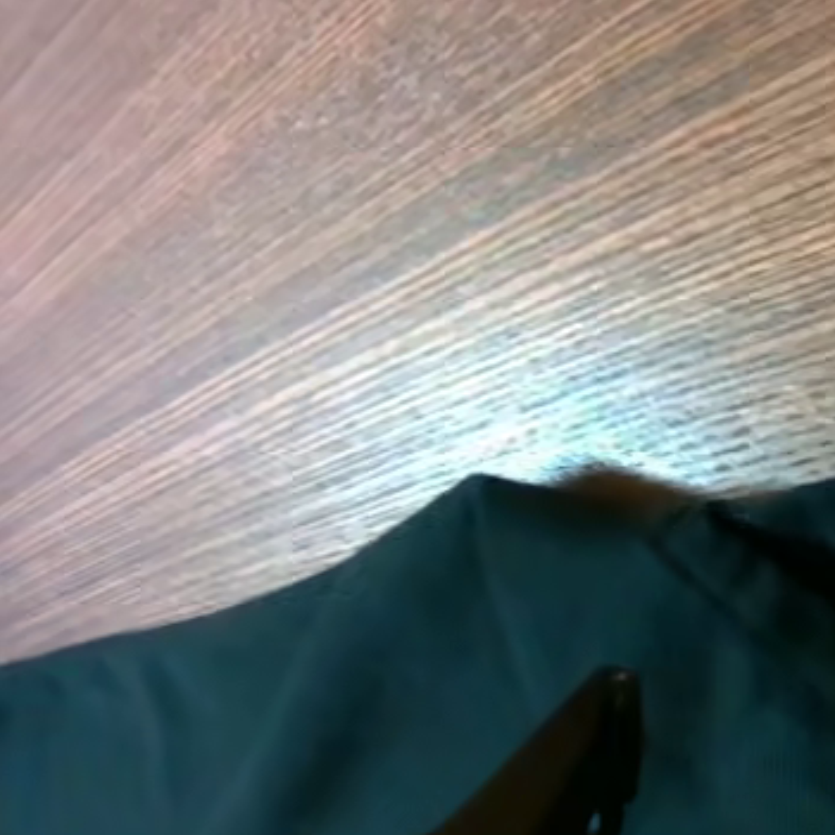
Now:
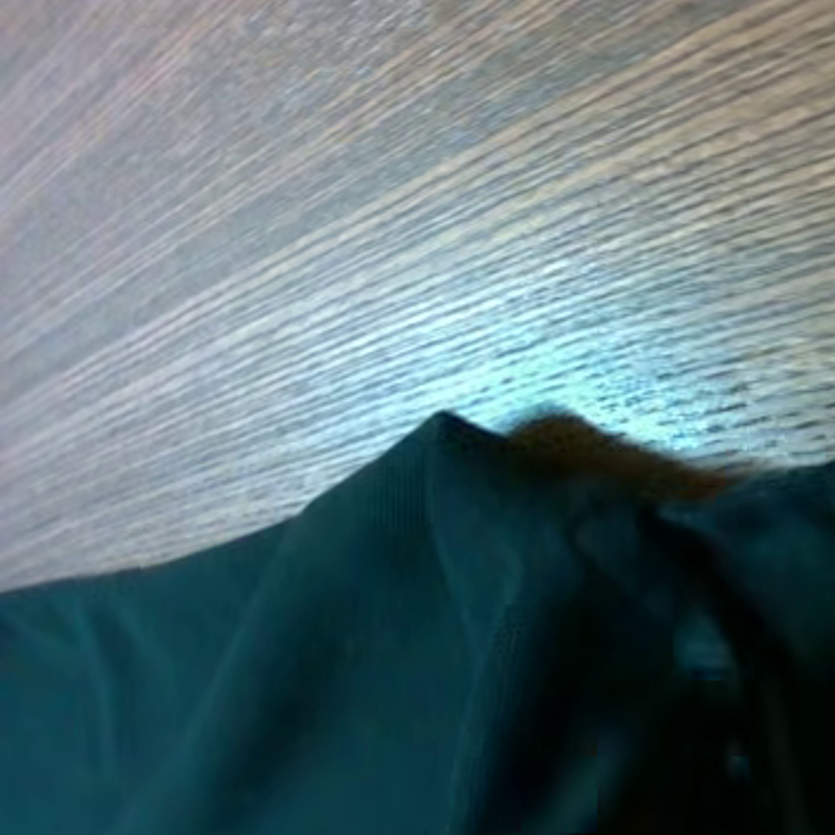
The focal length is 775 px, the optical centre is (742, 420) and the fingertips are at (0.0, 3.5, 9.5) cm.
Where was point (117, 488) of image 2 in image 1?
[162, 546]
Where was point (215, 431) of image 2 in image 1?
[257, 490]
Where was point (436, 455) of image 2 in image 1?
[482, 506]
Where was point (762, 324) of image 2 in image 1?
[760, 374]
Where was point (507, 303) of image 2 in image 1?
[529, 362]
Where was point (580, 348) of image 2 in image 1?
[598, 401]
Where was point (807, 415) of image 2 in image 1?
[802, 452]
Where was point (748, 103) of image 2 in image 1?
[739, 182]
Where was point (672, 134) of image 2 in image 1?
[671, 210]
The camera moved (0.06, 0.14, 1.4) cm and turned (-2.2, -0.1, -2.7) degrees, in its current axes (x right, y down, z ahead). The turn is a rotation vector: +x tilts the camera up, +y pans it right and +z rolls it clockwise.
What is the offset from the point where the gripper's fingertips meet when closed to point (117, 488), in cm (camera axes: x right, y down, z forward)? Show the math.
Same point in image 1: (162, 546)
Lens distortion: small
Without the rotation = (162, 546) rotated by (2.2, 0.1, 2.7) degrees = (162, 488)
Shift in x = 162 - 117 = 45 px
Pixels from centre = 162 - 742 = -580 px
Depth = (focal length · move right - pixels from centre · move ahead) / shift = (775 · 0.06 - (-580) · 1.4) / 45 = (46.5 - (-812)) / 45 = 858.5 / 45 = 19.1 cm
Right of the camera ≈ -15.6 cm
Down from the camera ≈ 1.7 cm
From the fingertips = (right, down, depth) - fingertips = (-15.6, 1.7, 19.1) - (0.0, 3.5, 9.5) = (-15.6, -1.8, 9.6) cm
Between the fingers? no
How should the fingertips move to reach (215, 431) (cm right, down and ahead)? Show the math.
Same point in image 1: (257, 490)
Lens distortion: small
Without the rotation = (257, 490) rotated by (2.2, 0.1, 2.7) degrees = (258, 437)
Shift in x = 258 - 215 = 43 px
Pixels from centre = 258 - 742 = -484 px
Depth = (focal length · move right - pixels from centre · move ahead) / shift = (775 · 0.06 - (-484) · 1.4) / 43 = (46.5 - (-677.6)) / 43 = 724.1 / 43 = 16.8 cm
Right of the camera ≈ -11.6 cm
Down from the camera ≈ 0.2 cm
From the fingertips = (right, down, depth) - fingertips = (-11.6, 0.2, 16.8) - (0.0, 3.5, 9.5) = (-11.6, -3.3, 7.3) cm
Between the fingers? no
